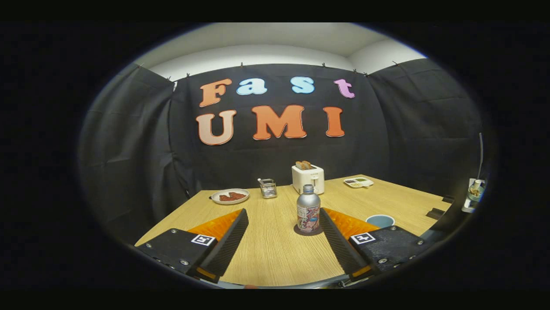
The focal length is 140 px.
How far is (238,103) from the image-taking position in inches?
34.44

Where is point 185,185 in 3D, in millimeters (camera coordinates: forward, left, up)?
(864, 650, -245)

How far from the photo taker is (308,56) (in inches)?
37.00

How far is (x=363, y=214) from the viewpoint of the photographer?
0.38m

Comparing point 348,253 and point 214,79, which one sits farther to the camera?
point 214,79

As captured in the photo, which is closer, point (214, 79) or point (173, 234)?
point (173, 234)

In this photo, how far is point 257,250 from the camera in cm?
27.6

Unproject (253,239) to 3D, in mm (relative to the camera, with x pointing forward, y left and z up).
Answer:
(332, 63, -270)

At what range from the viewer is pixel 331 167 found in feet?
2.99

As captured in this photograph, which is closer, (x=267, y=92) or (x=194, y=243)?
(x=194, y=243)

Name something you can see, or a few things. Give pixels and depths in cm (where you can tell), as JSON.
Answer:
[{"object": "white toaster", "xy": [308, 178], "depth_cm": 63.1}, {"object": "wooden table", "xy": [266, 252], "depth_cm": 26.8}, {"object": "dark coaster", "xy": [301, 230], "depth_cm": 34.0}, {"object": "wire rack", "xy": [268, 188]}, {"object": "silver bottle", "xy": [308, 208], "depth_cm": 31.4}, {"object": "blue cup", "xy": [379, 220]}]

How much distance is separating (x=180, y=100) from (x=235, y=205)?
960 mm

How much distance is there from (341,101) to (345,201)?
80.9 cm

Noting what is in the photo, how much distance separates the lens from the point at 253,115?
0.88 metres

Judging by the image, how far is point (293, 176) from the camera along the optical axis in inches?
29.89

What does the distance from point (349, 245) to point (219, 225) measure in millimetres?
104

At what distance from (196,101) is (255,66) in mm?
521

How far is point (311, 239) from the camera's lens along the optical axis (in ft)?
1.00
